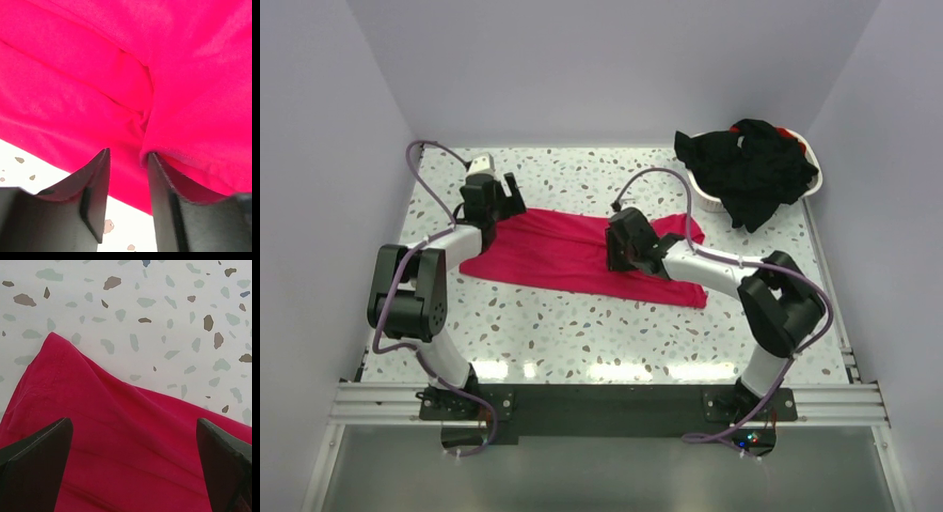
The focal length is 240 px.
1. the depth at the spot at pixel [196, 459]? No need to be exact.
22 cm
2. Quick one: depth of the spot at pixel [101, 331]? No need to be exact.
24 cm
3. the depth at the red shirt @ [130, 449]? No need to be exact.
22 cm
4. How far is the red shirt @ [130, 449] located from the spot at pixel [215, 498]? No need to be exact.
12 cm
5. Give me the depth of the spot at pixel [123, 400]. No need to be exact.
22 cm
